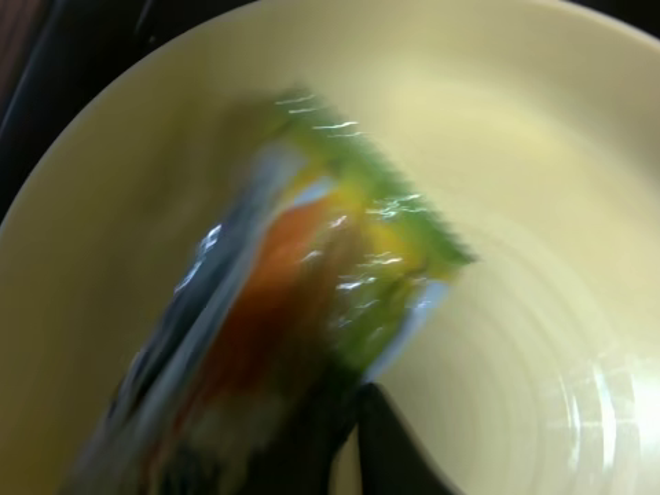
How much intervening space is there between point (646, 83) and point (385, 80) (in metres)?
0.048

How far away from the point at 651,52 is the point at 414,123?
1.70 inches

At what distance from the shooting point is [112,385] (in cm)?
10.8

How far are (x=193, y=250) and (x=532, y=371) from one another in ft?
0.273

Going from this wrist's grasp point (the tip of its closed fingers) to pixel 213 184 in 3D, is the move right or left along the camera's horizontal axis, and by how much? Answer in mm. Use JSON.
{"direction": "left", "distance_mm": 28}

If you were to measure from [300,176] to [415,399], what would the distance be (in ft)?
0.191

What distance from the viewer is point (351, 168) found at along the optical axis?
9.8 centimetres

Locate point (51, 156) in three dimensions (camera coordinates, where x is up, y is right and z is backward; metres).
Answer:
(0.019, -0.059, -0.095)

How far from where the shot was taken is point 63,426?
0.347 ft

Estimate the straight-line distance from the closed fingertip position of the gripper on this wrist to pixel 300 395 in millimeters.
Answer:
10

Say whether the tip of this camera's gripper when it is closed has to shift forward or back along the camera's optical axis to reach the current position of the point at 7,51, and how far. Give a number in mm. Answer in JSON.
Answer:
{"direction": "forward", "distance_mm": 32}

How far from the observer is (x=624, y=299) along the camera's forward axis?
0.311ft

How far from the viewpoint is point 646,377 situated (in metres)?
0.094

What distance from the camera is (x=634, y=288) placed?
9.4cm

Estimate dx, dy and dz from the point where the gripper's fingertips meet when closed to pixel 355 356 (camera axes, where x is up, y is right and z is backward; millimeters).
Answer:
(9, 4, -5)

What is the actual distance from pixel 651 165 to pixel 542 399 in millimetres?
55

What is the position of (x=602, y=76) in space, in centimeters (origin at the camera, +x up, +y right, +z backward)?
(3.2, 5.1, -8.2)

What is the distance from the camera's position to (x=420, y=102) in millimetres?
93

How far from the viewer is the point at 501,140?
9.4 cm

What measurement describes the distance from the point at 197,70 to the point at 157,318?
5.8 cm

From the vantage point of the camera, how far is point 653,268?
9.3 cm

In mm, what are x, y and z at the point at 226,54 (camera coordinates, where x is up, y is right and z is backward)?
(39, -21, -90)
